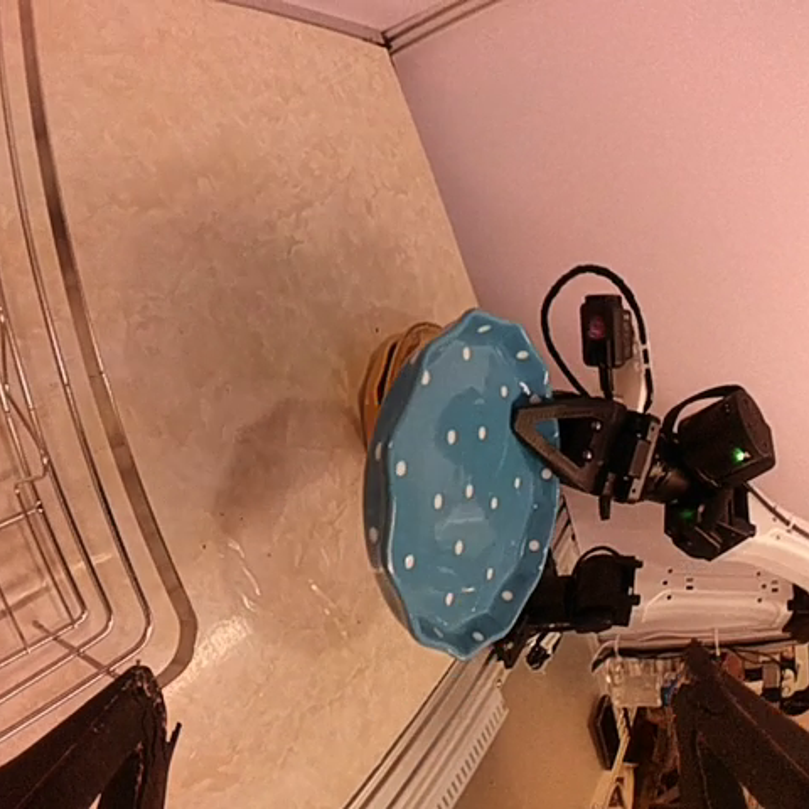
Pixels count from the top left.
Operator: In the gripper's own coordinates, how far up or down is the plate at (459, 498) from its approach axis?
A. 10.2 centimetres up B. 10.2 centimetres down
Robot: B
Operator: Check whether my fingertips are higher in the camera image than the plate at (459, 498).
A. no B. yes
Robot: A
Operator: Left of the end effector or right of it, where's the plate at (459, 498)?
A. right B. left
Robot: A
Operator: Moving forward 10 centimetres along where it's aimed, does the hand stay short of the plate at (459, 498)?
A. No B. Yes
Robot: B
